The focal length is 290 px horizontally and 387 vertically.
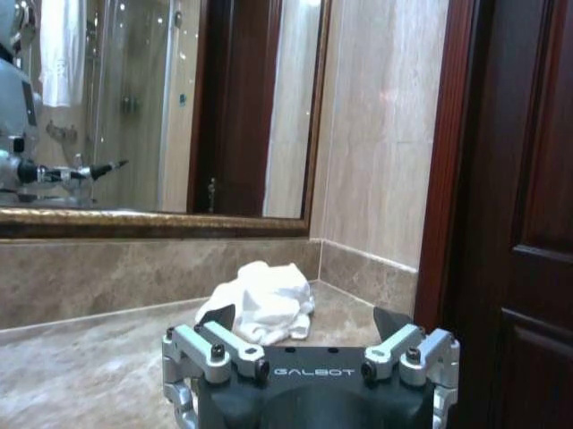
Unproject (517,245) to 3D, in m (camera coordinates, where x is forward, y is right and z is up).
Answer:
(0.767, 0.602, -0.058)

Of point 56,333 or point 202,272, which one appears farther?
point 202,272

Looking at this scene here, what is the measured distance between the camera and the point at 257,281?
0.673m

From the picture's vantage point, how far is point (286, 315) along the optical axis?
2.177 ft

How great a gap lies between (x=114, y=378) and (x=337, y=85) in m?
0.953

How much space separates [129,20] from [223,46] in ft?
2.874

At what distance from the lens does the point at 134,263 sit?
65.7cm

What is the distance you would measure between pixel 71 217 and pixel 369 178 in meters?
0.807

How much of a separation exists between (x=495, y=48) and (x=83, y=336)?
3.732 ft

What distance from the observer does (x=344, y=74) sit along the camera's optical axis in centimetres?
106.4

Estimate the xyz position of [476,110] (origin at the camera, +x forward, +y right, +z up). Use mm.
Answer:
(827, 533, 227)

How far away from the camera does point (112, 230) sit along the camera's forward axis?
0.620m

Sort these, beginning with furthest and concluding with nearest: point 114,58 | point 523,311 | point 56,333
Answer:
point 114,58 > point 523,311 > point 56,333

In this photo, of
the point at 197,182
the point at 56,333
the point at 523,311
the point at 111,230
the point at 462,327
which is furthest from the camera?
the point at 197,182

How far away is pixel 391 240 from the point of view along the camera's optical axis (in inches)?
35.48

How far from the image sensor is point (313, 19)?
1131 millimetres

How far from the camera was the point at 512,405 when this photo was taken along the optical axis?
2.480 feet

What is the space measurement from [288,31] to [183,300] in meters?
0.939

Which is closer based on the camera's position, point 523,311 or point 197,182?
point 523,311

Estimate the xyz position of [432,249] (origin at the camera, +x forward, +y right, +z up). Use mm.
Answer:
(801, 394, -69)

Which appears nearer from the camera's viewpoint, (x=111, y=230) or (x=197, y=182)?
(x=111, y=230)

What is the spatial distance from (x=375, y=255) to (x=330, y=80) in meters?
0.510

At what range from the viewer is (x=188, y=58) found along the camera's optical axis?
73.49 inches
